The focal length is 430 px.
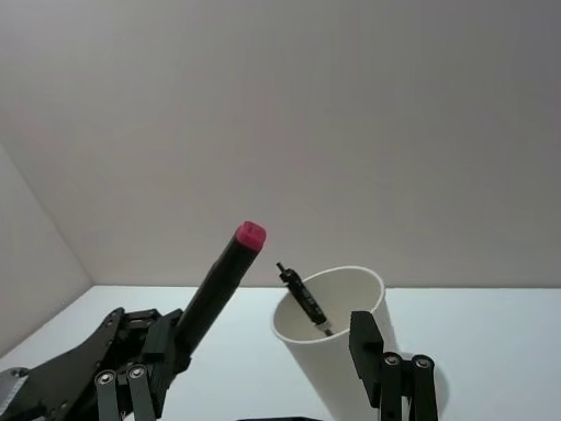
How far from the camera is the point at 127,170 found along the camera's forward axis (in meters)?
0.630

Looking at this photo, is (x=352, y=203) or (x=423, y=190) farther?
(x=352, y=203)

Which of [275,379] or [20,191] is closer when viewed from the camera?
[275,379]

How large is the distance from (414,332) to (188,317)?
298 millimetres

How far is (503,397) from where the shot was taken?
1.118 feet

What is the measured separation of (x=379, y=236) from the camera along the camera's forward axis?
1.562 feet

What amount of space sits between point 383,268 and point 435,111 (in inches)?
7.92

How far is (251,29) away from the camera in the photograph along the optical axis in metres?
0.404

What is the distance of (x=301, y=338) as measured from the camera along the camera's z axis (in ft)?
1.125

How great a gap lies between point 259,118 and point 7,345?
630 mm

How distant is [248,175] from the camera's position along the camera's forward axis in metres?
0.520

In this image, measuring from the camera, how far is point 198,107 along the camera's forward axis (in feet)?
1.625

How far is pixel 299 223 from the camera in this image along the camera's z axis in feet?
1.723

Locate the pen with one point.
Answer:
(221,274)

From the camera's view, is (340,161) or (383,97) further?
(340,161)

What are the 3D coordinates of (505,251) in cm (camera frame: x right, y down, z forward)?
(20.7, 3.7, 41.2)

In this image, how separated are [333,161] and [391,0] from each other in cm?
16.2

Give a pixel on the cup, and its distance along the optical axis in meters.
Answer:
[339, 349], 0.285 meters

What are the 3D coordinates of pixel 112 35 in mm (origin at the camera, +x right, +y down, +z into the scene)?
(-198, -206, 491)
